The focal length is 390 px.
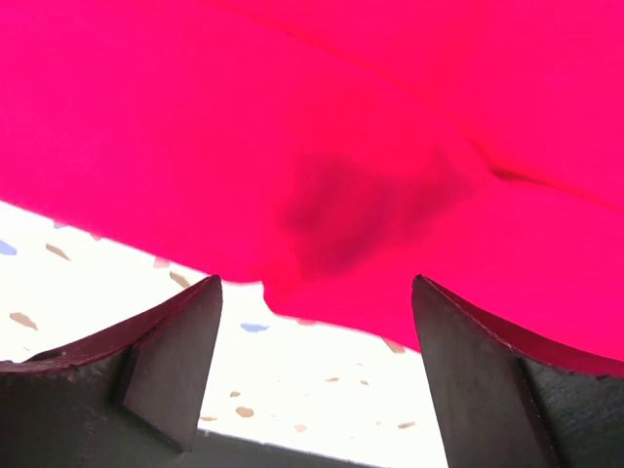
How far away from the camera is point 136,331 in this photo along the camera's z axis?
0.089 m

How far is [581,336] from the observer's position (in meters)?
0.191

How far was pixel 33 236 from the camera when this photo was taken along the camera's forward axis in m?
0.187

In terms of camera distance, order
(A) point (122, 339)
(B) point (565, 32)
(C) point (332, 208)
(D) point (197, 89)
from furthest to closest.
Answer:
(C) point (332, 208)
(D) point (197, 89)
(B) point (565, 32)
(A) point (122, 339)

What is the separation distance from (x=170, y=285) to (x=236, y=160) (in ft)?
0.274

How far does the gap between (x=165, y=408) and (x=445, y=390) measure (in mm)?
76

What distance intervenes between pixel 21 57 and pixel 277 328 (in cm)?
16.0

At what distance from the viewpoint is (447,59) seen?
0.128 metres

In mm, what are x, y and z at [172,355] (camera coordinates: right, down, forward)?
(-38, 30, 98)

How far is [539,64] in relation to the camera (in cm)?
12.5

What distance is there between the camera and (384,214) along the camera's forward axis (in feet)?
0.535

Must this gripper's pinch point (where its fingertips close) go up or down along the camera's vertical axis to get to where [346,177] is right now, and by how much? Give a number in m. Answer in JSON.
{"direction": "up", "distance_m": 0.043}

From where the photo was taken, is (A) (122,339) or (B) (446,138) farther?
(B) (446,138)

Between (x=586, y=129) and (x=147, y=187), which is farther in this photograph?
(x=147, y=187)

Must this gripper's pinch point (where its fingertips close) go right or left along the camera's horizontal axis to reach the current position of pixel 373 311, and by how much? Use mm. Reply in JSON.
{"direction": "right", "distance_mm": 29}

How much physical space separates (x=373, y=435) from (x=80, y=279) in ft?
0.697

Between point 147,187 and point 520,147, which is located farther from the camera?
point 147,187

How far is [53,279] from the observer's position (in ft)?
0.669

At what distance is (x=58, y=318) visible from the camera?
0.729ft

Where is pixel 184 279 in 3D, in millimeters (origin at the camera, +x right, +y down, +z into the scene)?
(-69, 20, 195)

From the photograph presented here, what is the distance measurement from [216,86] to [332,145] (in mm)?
48

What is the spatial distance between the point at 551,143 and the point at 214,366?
21.1 cm

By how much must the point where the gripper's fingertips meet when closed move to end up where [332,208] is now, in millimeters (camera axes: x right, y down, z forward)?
(7, -31, 14)

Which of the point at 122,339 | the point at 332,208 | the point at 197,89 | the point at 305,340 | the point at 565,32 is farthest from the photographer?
the point at 305,340

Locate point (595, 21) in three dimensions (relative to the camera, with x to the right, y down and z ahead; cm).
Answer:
(8.4, -6.7, 11.6)

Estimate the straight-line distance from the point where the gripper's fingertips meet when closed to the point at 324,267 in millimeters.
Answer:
31

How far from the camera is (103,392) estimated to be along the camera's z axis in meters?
0.068
